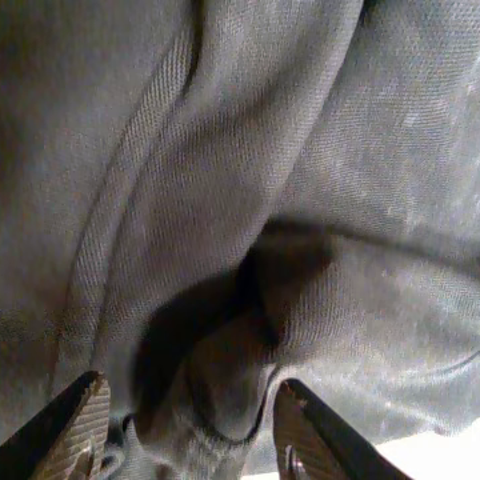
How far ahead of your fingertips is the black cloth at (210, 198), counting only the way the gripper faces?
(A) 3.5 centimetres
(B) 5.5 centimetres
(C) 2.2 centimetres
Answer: (A) 3.5 centimetres
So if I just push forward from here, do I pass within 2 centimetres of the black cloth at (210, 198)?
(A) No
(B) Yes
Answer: (A) No
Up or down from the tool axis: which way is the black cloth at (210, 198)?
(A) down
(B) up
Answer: (B) up
